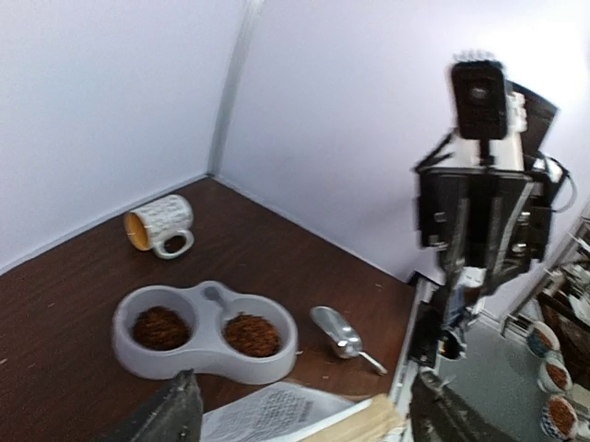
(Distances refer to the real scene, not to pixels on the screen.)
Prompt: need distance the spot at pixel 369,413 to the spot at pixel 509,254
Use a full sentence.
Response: From the spot at pixel 369,413 to the spot at pixel 509,254 it is 6 in.

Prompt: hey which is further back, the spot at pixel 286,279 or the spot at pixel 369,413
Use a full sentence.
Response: Between the spot at pixel 286,279 and the spot at pixel 369,413, the object deeper in the scene is the spot at pixel 286,279.

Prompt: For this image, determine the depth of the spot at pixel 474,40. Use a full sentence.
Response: The camera sees the spot at pixel 474,40 at a depth of 21 in.

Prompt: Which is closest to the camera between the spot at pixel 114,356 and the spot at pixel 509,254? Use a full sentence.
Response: Of the two, the spot at pixel 114,356 and the spot at pixel 509,254, the one nearest the camera is the spot at pixel 509,254.

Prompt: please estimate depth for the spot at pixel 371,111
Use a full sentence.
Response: The spot at pixel 371,111 appears at a camera distance of 28 in.

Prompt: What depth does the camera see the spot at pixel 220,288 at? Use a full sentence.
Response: The camera depth at the spot at pixel 220,288 is 20 in.

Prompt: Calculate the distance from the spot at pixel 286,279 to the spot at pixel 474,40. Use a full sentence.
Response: From the spot at pixel 286,279 to the spot at pixel 474,40 it is 27 in.

